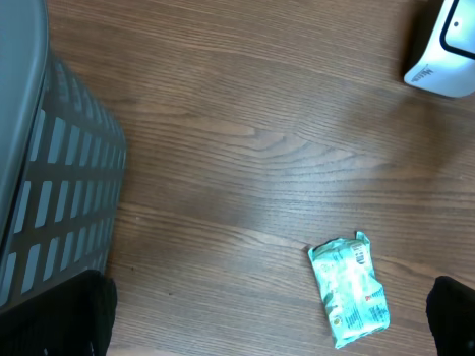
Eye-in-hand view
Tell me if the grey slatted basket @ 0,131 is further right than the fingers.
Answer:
no
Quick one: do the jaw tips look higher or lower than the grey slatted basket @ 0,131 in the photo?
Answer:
In the photo, the jaw tips appear lower than the grey slatted basket @ 0,131.
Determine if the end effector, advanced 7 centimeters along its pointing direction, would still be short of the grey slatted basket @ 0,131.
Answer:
no
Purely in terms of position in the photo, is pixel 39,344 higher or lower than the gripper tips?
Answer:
In the photo, pixel 39,344 appears lower than the gripper tips.
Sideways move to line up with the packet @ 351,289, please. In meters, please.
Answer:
Approximately 0.097 meters right.
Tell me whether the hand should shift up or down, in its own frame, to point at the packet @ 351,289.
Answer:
Go down.
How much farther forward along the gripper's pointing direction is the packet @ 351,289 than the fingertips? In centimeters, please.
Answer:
About 21.6 centimeters along the axis.
